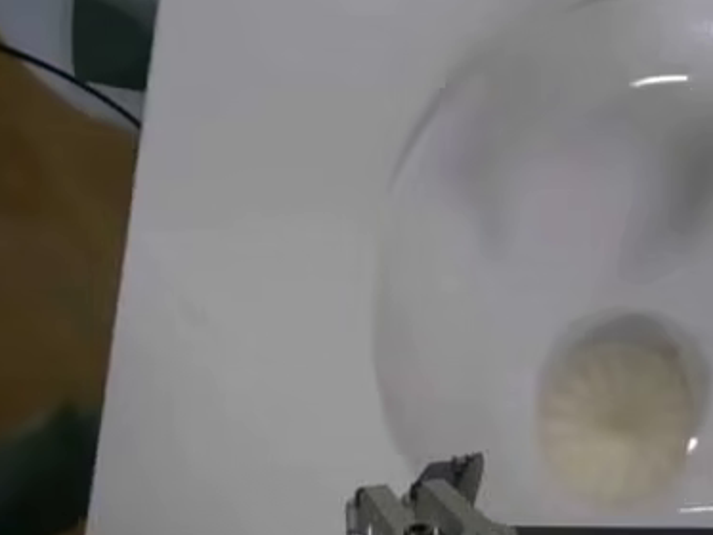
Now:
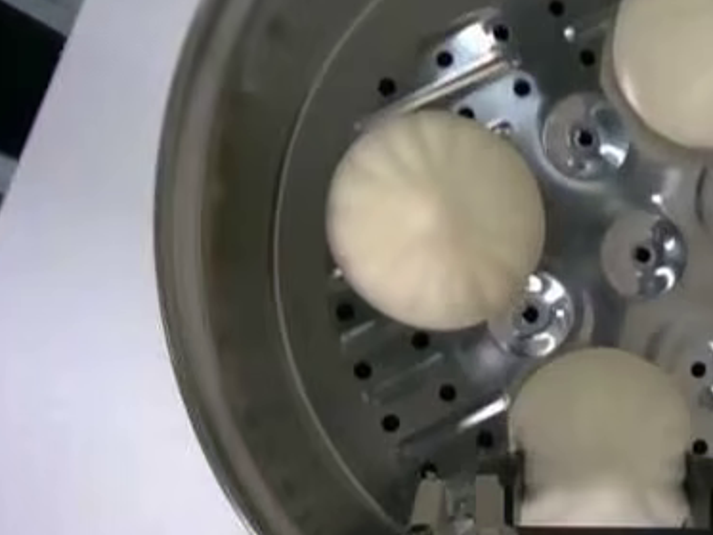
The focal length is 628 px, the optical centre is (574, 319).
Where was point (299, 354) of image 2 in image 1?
out of view
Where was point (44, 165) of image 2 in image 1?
out of view
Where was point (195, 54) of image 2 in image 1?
out of view
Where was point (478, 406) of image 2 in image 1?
out of view
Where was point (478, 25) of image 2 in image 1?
out of view
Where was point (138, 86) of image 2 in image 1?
out of view
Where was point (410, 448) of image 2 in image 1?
out of view
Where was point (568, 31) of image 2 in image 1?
out of view
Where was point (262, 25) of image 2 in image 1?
out of view
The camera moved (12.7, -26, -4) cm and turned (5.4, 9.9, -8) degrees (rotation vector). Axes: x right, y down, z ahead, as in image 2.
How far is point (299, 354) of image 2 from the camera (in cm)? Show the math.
In image 1: out of view, so can't triangulate
Estimated depth: about 22.5 cm
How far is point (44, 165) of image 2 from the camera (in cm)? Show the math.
In image 1: out of view, so can't triangulate
Estimated depth: about 36.2 cm
